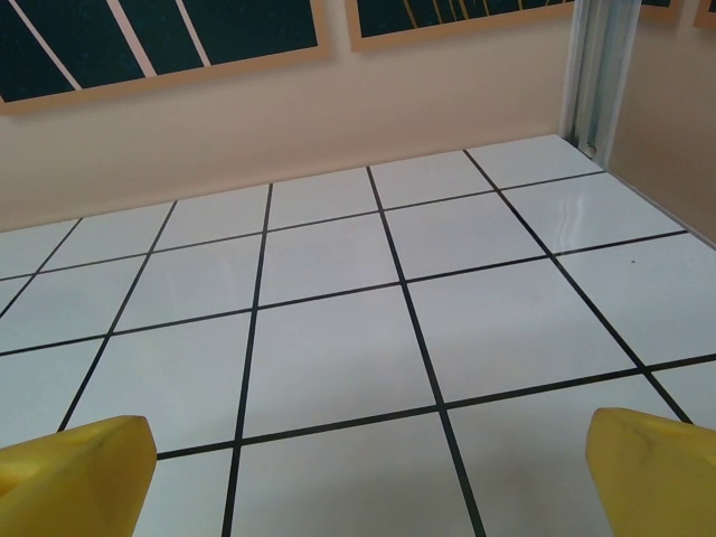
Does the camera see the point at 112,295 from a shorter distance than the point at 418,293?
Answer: no
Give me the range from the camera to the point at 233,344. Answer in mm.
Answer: 272
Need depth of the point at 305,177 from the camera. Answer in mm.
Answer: 490
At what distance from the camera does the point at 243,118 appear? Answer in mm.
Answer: 453
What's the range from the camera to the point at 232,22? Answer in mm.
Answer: 409
